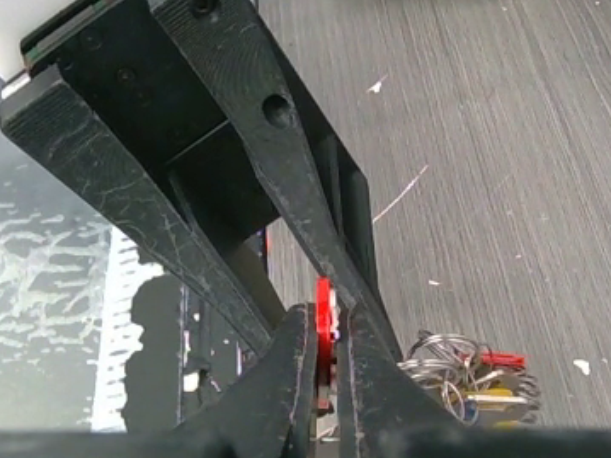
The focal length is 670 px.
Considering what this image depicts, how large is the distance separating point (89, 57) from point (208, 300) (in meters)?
0.073

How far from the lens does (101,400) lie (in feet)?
1.531

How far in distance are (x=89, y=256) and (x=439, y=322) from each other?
0.288 meters

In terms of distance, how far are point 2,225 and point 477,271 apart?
41.1 centimetres

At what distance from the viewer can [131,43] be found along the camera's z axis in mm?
183

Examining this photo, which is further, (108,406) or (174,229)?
(108,406)

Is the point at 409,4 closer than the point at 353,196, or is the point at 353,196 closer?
the point at 353,196

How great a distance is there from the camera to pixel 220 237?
0.676 feet

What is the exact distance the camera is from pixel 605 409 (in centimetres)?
36.4

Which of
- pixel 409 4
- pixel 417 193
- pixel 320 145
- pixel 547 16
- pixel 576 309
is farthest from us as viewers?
pixel 409 4

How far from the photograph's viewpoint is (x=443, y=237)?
0.455 meters

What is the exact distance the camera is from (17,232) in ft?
1.921

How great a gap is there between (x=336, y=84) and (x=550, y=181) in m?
0.203

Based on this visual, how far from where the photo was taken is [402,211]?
0.477 meters

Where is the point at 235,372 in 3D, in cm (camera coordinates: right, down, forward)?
(-4.6, 9.6, 44.9)

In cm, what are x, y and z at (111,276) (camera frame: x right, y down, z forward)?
(-14.9, 3.7, 52.4)

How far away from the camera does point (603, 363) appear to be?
377 millimetres

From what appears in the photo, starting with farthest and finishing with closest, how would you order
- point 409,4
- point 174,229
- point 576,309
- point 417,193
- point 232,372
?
1. point 409,4
2. point 417,193
3. point 232,372
4. point 576,309
5. point 174,229

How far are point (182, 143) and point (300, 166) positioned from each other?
4.3cm

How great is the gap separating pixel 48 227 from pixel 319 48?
0.280 m

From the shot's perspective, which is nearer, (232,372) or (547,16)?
(232,372)

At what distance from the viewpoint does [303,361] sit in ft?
0.361

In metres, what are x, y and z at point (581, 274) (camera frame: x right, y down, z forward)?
(0.173, 0.029, 0.410)
